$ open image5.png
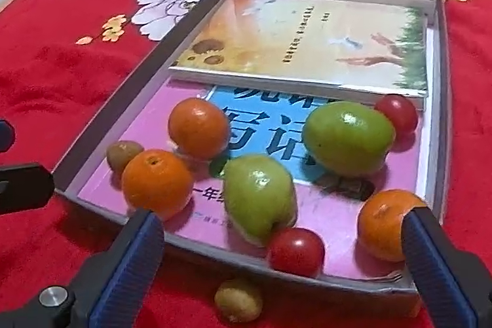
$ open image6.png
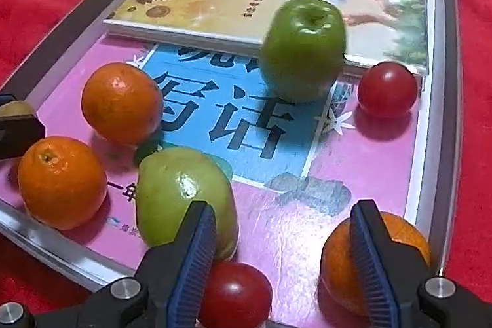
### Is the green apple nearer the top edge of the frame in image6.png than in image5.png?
Yes

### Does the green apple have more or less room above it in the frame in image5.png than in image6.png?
More

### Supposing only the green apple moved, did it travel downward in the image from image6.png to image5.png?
Yes

